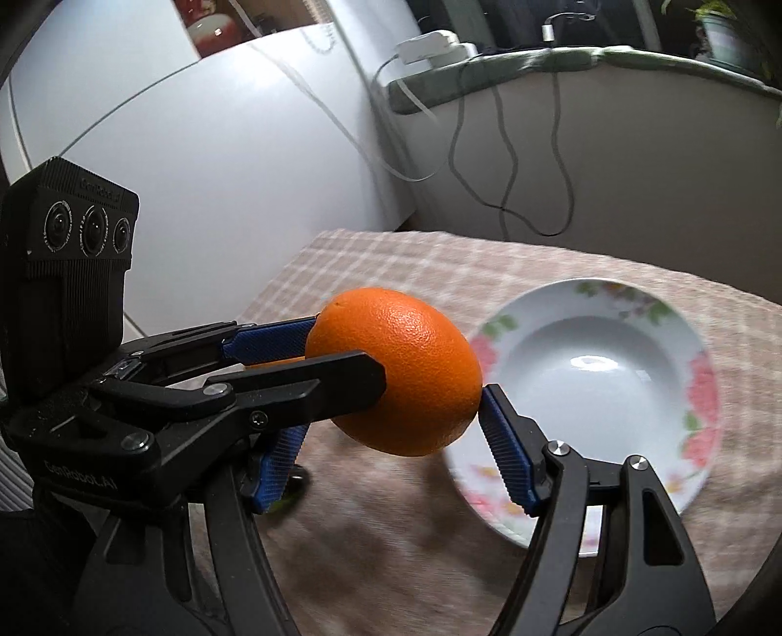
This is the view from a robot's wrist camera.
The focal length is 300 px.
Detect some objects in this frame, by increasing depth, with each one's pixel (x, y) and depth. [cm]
white floral plate: [608, 370], 16.2 cm
white cable: [288, 71], 39.5 cm

